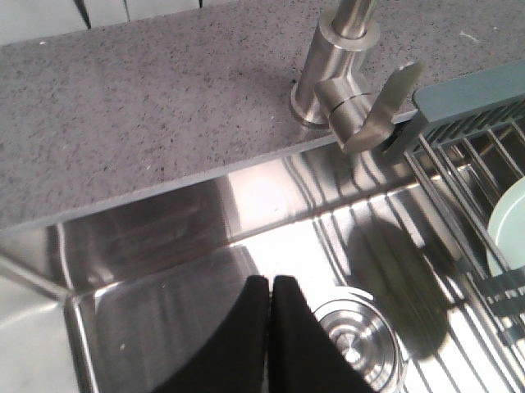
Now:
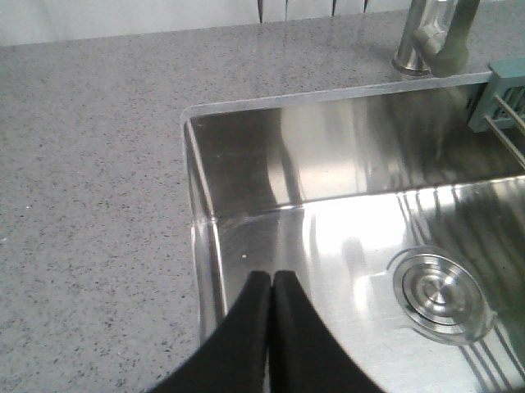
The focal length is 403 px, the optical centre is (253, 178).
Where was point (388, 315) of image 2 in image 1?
hidden
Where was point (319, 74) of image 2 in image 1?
[188, 140]
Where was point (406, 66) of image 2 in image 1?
[307, 117]
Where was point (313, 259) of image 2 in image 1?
hidden
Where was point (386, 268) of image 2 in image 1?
hidden
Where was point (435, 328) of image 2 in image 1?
out of view
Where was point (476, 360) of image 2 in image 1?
out of view
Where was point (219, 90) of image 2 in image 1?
[27, 197]
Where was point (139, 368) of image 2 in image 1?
out of view
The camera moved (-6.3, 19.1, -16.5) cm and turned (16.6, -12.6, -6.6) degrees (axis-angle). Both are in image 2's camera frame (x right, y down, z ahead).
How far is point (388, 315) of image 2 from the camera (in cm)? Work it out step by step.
In image 1: hidden, so can't triangulate
Estimated depth: about 49.1 cm
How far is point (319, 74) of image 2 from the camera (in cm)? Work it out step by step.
In image 1: (188, 140)
Lens distortion: small
Corrected for the turn = (188, 140) rotated by (-16.6, 12.6, 6.6) degrees = (275, 256)
Shift in y = 256 - 74 = 182 px
Pixels from centre = 256 - 178 = 78 px
Depth = (focal length * move down - pixels from centre * move ahead) / shift = (403 * 19.1 - 78 * (-16.5)) / 182 = (7697.3 - (-1287)) / 182 = 8984.3 / 182 = 49.4 cm
